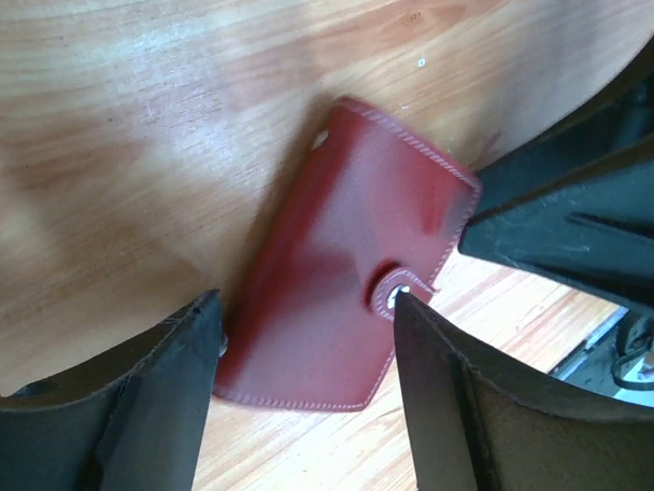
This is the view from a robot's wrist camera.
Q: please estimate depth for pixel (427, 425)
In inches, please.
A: 4.2in, roughly.
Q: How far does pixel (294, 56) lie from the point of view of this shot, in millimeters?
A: Pixel (294, 56) sits about 137mm away.
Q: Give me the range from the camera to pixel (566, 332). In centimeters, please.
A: Looks like 33.7cm.
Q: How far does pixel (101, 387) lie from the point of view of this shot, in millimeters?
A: 72mm or so.
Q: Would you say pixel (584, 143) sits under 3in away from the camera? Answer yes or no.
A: No.
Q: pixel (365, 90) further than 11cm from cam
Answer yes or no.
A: Yes.
